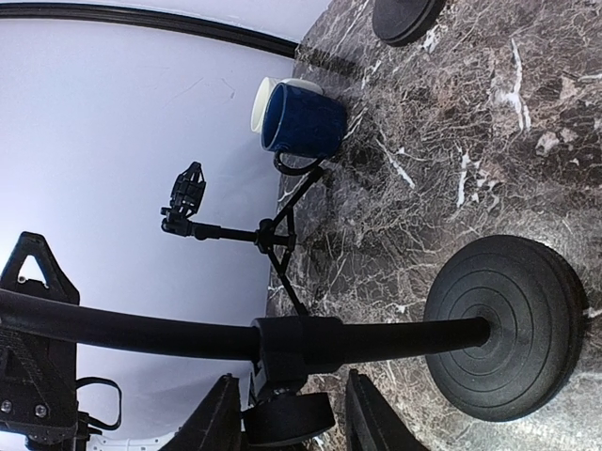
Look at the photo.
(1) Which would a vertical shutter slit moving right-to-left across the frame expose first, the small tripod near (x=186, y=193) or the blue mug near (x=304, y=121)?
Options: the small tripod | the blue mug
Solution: the blue mug
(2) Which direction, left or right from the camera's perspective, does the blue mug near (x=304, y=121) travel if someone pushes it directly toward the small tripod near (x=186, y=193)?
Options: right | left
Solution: left
